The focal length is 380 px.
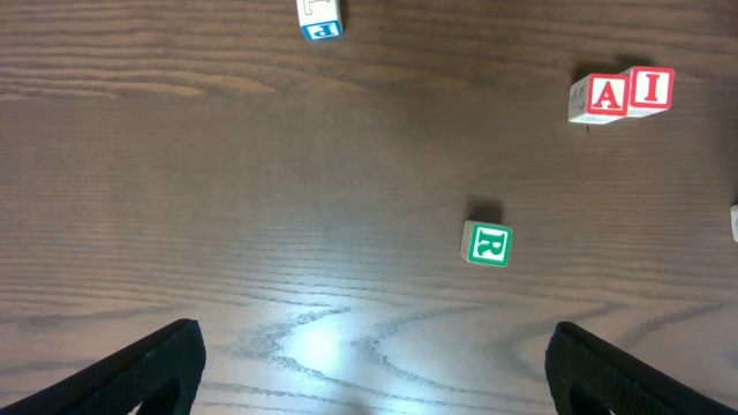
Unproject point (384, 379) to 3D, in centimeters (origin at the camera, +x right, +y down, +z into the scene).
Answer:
(1.1, 14.6, 31.8)

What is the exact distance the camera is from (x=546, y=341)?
31.0 cm

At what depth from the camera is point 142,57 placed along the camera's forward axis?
0.318 metres

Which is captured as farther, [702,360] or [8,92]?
[8,92]

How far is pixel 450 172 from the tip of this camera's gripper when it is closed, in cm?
23.1

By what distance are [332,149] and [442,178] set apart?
94 mm

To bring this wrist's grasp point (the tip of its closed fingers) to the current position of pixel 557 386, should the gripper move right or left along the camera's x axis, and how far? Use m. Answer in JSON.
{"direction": "right", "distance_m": 0.046}

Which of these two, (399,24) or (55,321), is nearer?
(399,24)

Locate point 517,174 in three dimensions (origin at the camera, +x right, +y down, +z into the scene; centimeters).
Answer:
(11.9, -2.8, 30.5)

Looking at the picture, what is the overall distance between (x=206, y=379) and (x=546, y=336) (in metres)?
0.293

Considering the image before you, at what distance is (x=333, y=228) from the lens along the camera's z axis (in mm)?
315

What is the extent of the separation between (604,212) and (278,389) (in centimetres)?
31.2

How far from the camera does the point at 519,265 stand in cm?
30.8

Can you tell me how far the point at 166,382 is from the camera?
0.080 metres

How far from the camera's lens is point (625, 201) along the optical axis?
30.2cm

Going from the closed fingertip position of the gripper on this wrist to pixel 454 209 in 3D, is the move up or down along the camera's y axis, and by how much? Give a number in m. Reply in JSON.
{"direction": "up", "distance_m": 0.033}

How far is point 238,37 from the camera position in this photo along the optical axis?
31.3 centimetres

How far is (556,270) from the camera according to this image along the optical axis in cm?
30.7

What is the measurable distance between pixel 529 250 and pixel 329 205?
0.170 meters

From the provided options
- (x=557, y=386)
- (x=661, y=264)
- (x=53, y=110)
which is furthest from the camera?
(x=53, y=110)

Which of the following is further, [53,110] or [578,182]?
[53,110]

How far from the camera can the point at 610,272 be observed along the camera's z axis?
305mm

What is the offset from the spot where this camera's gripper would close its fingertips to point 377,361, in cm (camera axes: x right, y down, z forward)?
(0.6, 9.6, 22.2)

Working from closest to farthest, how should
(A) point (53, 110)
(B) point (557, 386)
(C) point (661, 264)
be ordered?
(B) point (557, 386), (C) point (661, 264), (A) point (53, 110)

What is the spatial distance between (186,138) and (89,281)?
155 mm

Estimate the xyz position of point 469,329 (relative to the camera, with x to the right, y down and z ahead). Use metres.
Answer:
(0.082, 0.101, 0.312)

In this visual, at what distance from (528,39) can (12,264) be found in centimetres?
48.6
